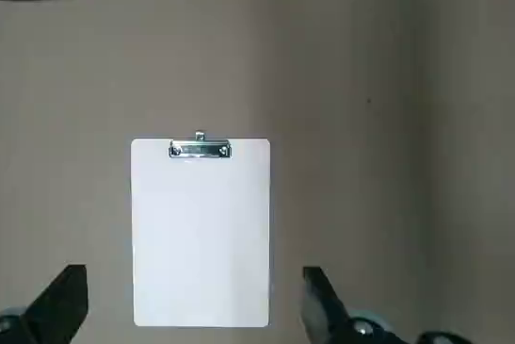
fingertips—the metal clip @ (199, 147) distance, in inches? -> 17.1 in
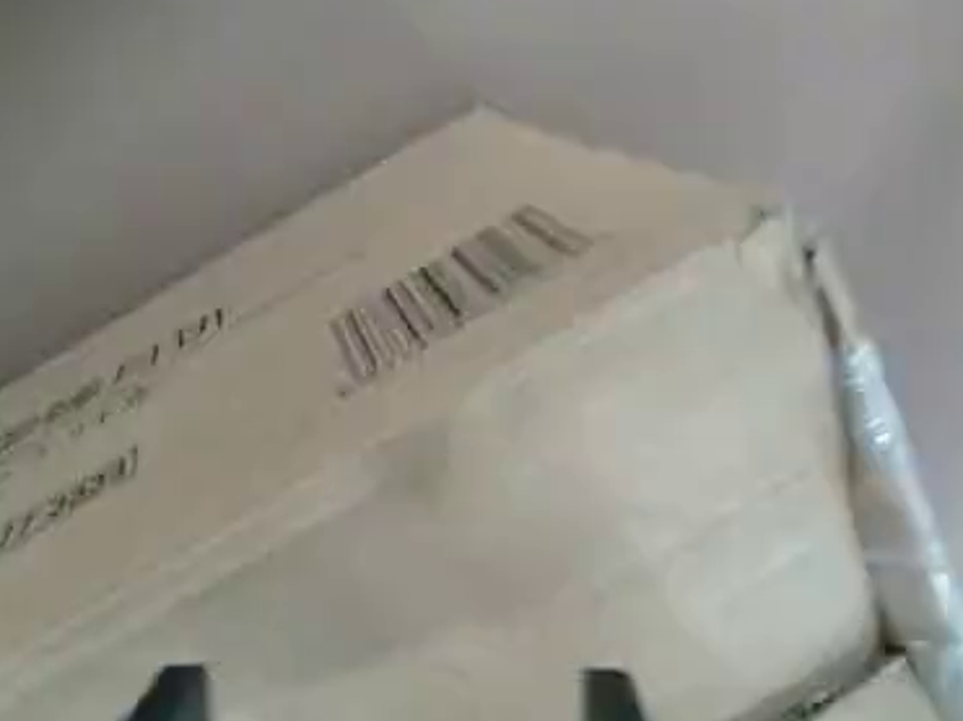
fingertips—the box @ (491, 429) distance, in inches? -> 1.8 in
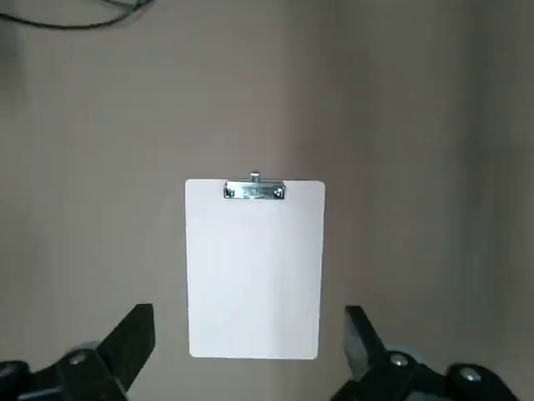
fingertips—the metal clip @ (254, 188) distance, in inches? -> 14.5 in
